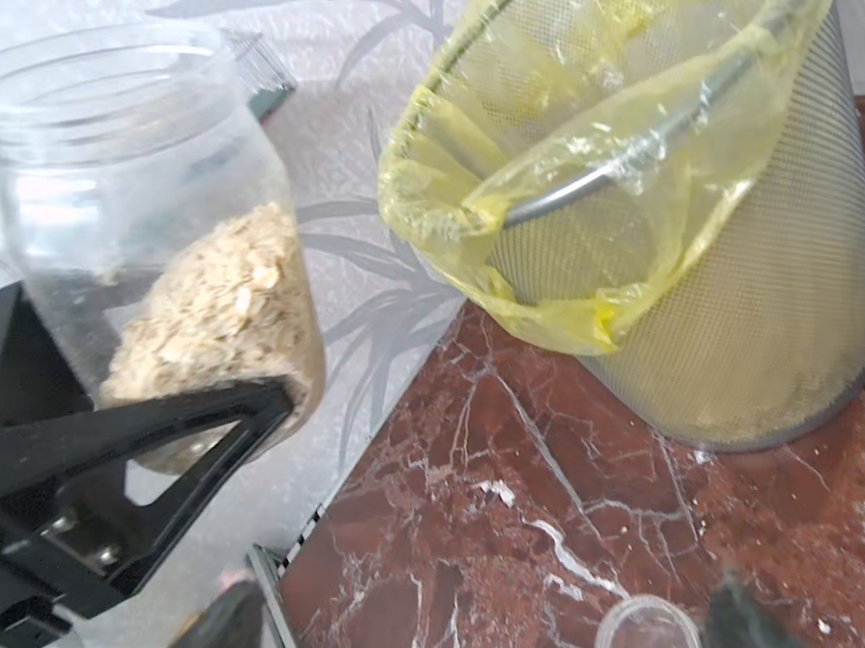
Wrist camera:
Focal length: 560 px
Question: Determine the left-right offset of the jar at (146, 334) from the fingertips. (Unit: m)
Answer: I need to move sideways to line up with the jar at (146, 334), and the move is 0.103 m to the left.

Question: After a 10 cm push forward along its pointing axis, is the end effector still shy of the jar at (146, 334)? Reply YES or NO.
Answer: NO

